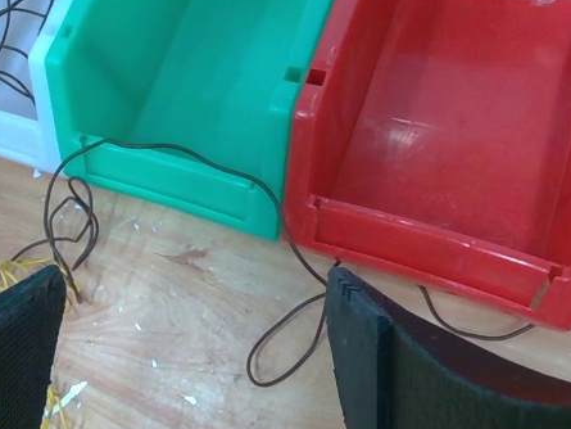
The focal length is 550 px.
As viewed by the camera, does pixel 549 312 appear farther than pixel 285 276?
No

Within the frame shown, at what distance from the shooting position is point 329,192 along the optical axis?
273 millimetres

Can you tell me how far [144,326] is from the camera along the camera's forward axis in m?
0.281

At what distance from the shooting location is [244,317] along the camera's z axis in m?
0.274

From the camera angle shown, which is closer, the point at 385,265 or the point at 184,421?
the point at 385,265

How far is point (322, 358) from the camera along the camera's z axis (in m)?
0.263

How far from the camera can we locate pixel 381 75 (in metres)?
0.296

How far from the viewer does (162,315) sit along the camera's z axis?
28.1 cm

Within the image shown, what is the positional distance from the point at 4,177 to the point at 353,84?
0.218 meters

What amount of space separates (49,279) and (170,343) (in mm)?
156

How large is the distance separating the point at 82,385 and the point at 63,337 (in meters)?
0.029

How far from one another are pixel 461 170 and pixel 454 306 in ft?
0.213

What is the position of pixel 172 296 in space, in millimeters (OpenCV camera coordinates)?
(-59, 43, 284)

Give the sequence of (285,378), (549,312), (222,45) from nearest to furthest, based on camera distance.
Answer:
(549,312), (285,378), (222,45)

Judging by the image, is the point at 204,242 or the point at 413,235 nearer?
the point at 413,235

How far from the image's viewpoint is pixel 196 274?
28.5cm

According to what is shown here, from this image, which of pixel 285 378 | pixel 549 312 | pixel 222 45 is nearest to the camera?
pixel 549 312

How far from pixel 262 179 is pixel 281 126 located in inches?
1.08

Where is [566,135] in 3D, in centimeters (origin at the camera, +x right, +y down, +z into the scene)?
(13.0, -3.7, 27.4)

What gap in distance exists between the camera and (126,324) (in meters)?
0.283

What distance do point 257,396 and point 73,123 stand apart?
0.520 feet

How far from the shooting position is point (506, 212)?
0.267 meters

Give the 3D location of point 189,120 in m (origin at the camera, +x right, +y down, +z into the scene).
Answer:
(-0.055, -0.054, 0.309)
